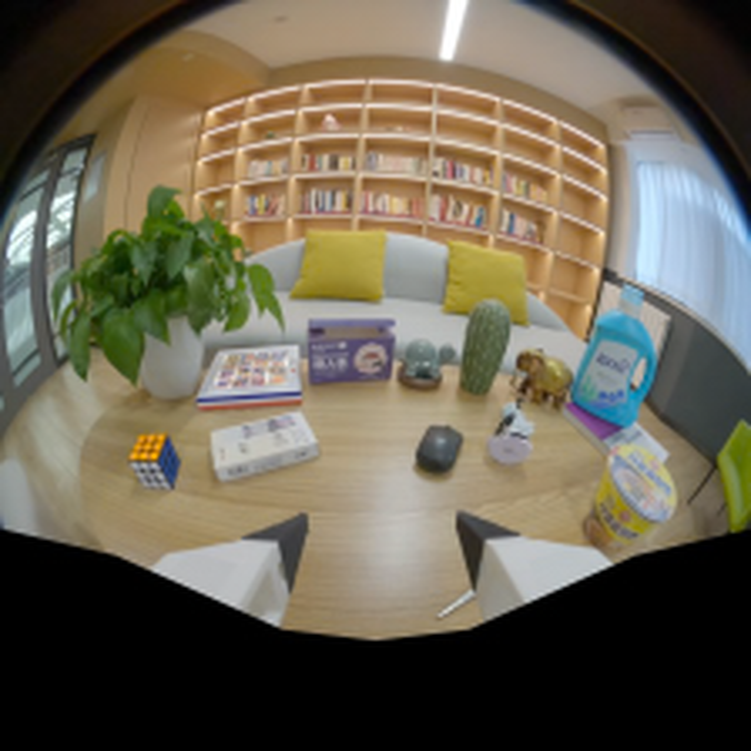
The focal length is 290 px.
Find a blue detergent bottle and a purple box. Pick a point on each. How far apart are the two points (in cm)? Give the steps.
Blue detergent bottle: pixel (615, 360), depth: about 41.2 cm
Purple box: pixel (350, 353), depth: about 53.6 cm
Difference in the image plane: about 49.8 cm
Depth difference = 53.6 - 41.2 = 12.4 cm
Straight-line distance = sqrt(difference in the image plane^2 + depth difference^2) = sqrt(49.8^2 + 12.4^2) = 51.3 cm
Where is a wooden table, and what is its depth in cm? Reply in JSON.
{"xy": [370, 504], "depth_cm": 32.6}
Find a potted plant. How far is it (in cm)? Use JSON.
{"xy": [159, 293], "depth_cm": 31.9}
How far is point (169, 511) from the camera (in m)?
0.265
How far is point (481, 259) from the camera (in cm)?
122.4
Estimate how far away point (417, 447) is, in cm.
39.3
